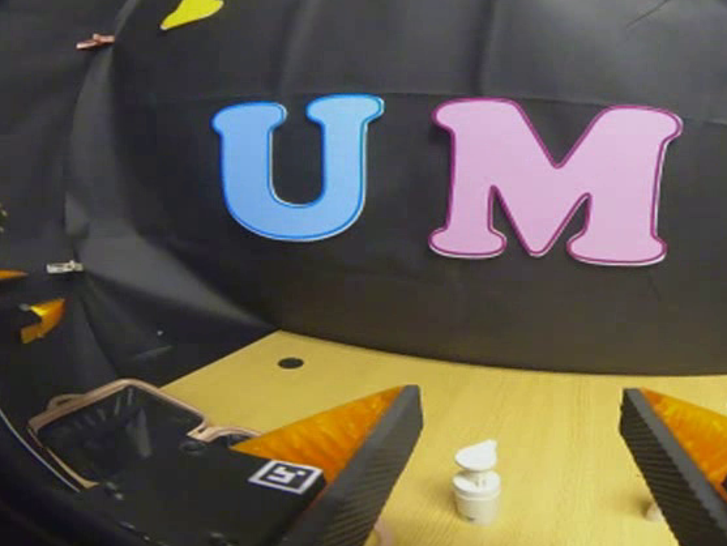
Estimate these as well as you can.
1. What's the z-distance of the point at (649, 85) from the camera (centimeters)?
41 cm
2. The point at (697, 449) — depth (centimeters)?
7 cm
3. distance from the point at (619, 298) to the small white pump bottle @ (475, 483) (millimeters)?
440 mm
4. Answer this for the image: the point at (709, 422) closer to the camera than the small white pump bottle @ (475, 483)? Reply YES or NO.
YES
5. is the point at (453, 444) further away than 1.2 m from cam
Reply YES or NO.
NO
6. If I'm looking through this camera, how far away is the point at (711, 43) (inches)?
13 in
